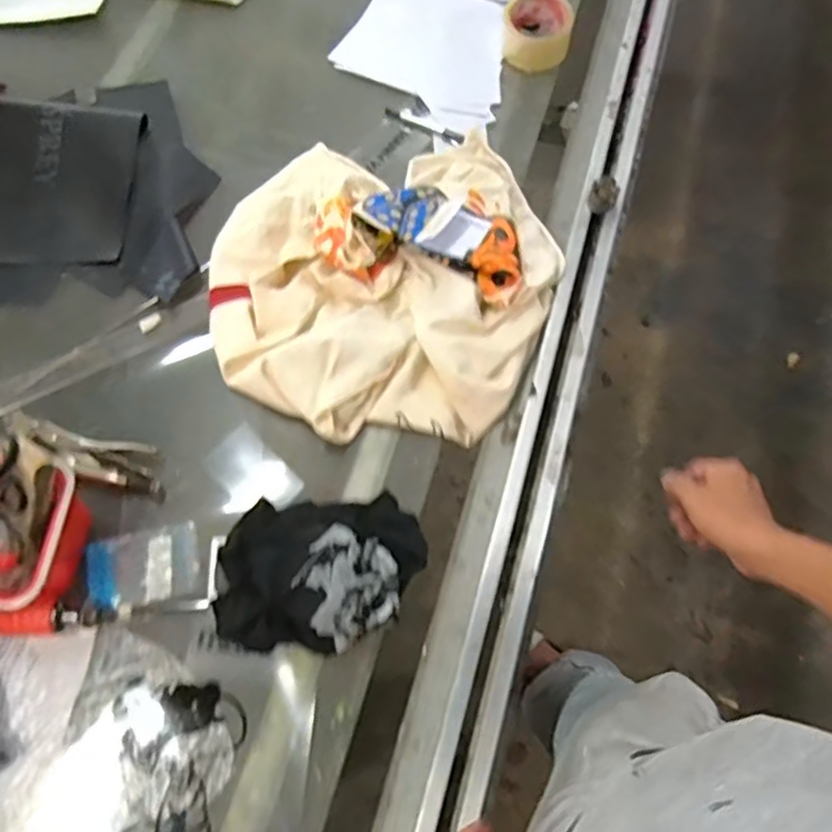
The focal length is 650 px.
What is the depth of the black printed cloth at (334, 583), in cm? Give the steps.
Edges: (216, 564), (427, 564)
Real size ≈ 20.4 cm
Size in pixels = 427 − 216 = 211 px
Depth = focal length × real size / size in pixels = 650 × 20.4 / 211 = 62.8 cm
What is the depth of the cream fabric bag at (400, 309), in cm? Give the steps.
Edges: (208, 272), (563, 270)
Real size ≈ 41.2 cm
Size in pixels = √((563 − 208)² + (272 − 270)²) = 355 px
Depth = focal length × real size / size in pixels = 650 × 41.2 / 355 = 75.4 cm
